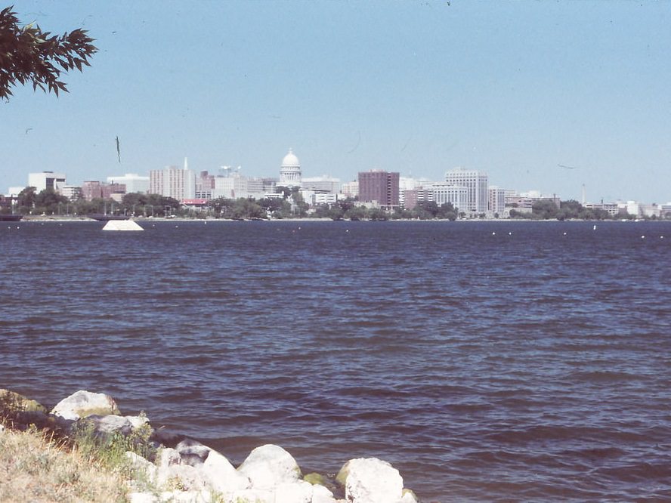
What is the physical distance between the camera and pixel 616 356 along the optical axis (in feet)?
80.9

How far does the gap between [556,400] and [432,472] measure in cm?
589

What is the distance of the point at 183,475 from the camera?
35.5ft

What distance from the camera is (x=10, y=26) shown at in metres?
10.5

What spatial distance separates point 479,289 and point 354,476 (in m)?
37.7

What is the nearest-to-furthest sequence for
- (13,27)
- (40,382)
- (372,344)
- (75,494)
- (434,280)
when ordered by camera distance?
(75,494), (13,27), (40,382), (372,344), (434,280)

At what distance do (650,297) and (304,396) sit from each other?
30.7m

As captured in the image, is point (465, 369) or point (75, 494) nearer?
point (75, 494)

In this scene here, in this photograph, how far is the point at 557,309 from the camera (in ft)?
126

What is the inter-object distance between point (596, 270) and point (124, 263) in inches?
1591

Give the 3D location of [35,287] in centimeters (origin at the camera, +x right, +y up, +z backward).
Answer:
(-1736, -208, -4795)

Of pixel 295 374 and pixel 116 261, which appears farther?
pixel 116 261

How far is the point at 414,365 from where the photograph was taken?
23110 millimetres

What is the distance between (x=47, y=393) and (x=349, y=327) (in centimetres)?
1385

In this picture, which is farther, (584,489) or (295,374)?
(295,374)

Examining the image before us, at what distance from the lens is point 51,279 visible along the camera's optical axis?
5426cm

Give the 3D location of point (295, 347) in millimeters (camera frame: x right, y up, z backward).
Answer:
(-1269, -3061, -26365)

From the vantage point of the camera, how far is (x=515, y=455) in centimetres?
1493

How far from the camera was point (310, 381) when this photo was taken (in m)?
21.0

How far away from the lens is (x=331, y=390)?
65.2 feet

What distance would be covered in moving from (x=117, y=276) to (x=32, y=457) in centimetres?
5050

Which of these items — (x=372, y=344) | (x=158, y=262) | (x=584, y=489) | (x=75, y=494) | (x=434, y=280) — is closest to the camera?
(x=75, y=494)

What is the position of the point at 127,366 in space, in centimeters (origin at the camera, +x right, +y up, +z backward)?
(-575, -319, -2288)
